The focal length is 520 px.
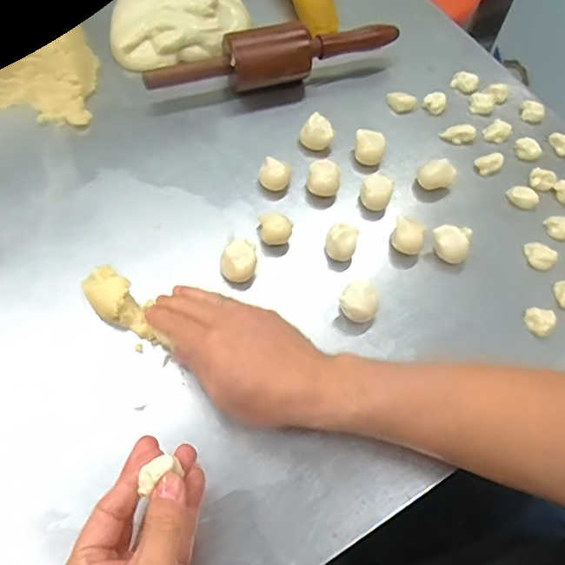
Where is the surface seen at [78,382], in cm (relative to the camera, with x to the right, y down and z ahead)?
(-17.3, 8.4, 44.1)

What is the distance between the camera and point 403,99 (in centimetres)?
60.9

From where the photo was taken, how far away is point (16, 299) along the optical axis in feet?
1.559

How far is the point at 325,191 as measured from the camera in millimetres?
529

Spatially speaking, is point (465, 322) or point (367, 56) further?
point (367, 56)

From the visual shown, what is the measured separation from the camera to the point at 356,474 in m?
0.412

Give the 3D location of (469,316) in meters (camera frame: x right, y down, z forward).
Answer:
(0.173, 0.032, 0.482)

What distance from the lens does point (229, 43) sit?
1.857ft

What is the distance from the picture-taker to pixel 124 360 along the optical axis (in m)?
0.447

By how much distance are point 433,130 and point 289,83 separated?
17.6cm

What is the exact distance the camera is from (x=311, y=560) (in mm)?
378

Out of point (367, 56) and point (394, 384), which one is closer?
point (394, 384)

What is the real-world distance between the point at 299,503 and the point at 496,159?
1.341 ft

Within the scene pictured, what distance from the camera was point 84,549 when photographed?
1.003 feet

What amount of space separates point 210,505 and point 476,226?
1.214 feet

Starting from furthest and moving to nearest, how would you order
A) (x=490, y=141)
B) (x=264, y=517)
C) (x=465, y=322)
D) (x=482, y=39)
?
(x=482, y=39) → (x=490, y=141) → (x=465, y=322) → (x=264, y=517)

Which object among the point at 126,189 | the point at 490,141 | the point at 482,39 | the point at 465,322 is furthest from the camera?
the point at 482,39

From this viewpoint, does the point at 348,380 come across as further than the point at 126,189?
No

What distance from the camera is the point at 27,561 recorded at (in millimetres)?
407

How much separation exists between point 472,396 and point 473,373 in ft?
0.063

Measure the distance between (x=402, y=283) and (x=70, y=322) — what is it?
30.6 cm

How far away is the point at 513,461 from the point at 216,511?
21.3 centimetres

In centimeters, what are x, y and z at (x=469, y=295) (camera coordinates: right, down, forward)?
(17.7, 1.3, 49.3)
